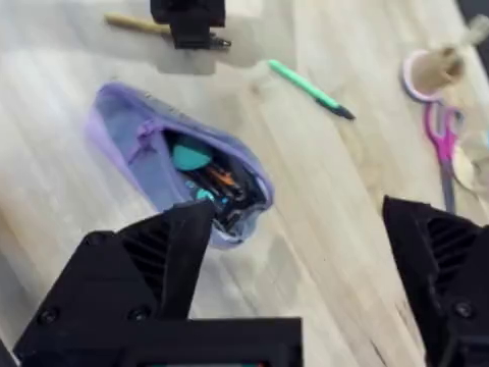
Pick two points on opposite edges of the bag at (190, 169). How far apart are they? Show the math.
Actual size ≈ 20.7 cm
Opposite edges: (93, 107), (259, 213)
Apparent size = √((259 - 93)² + (213 - 107)²) = 197 px
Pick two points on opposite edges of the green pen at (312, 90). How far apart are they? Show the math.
Actual size ≈ 14.2 cm
Opposite edges: (269, 60), (352, 119)
Apparent size = √((352 - 269)² + (119 - 60)²) = 102 px
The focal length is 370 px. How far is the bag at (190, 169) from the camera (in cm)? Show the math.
Distance = focal length · actual size / apparent size = 370 · 20.7 / 197 = 38.9 cm
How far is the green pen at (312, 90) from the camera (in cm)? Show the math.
Distance = focal length · actual size / apparent size = 370 · 14.2 / 102 = 51.5 cm
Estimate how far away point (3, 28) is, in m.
0.395
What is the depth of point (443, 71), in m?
0.525
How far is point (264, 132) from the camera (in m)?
0.493
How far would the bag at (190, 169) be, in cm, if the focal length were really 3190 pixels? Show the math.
Distance = focal length · actual size / apparent size = 3190 · 20.7 / 197 = 335.2 cm
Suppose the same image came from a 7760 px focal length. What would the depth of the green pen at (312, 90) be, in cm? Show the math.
Distance = focal length · actual size / apparent size = 7760 · 14.2 / 102 = 1080.3 cm
